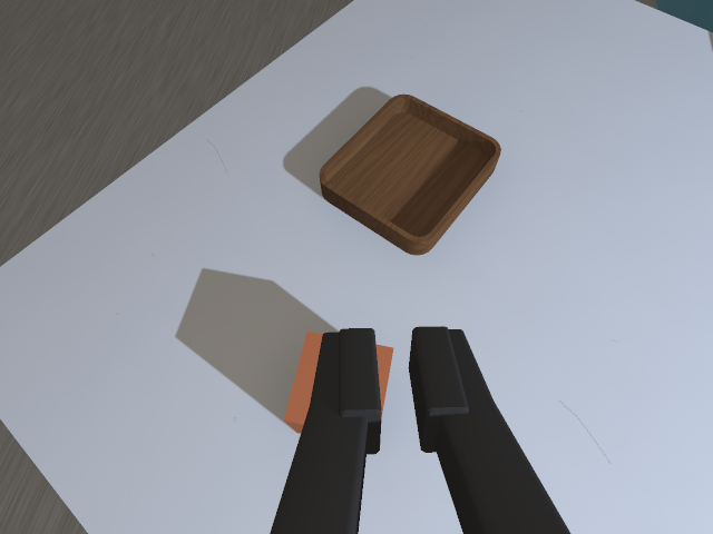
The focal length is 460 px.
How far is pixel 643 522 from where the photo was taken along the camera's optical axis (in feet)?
0.712

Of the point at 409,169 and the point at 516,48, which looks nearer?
the point at 409,169

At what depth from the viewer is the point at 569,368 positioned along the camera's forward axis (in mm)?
250

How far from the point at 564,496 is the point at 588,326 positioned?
0.092 metres

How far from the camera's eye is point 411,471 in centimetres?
22.9

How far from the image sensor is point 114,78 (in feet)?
1.187

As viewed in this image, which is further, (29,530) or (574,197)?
(574,197)

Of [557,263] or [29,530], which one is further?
[557,263]

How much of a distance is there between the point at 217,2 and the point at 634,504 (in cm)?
46.4

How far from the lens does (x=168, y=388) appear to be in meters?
0.251

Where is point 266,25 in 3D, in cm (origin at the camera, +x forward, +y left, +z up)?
(38.7, 7.5, 20.3)

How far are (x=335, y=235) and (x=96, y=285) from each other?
14.9 cm

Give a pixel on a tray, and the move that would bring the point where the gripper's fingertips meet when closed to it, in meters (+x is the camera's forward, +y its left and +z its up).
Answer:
(409, 172), offset (0.205, -0.027, 0.082)

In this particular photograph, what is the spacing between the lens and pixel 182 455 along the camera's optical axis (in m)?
0.235

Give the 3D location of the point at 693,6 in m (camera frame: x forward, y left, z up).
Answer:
(1.215, -0.888, 0.688)

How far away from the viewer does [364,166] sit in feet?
1.025

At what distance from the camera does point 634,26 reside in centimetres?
37.5

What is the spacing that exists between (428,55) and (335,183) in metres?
0.145
